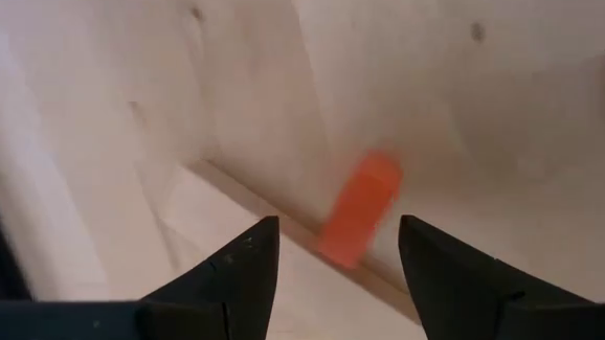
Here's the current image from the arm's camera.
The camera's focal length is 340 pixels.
How far away from the viewer does the small red-orange cuboid block seen at 361,208 sit?
1) 76 mm
2) 27 mm
3) 46 mm
4) 125 mm
4
Checking: how far is the spot at 540,85 from my camera right now?
1) 204 mm
2) 55 mm
3) 105 mm
4) 28 mm
3
If you stretched a string from the small red-orange cuboid block seen at 361,208 straight to the spot at 601,3, how long would it be?
1) 11 mm
2) 47 mm
3) 95 mm
4) 23 mm
3
distance the spot at 210,139 and the spot at 540,85
1) 125 mm
2) 271 mm
1
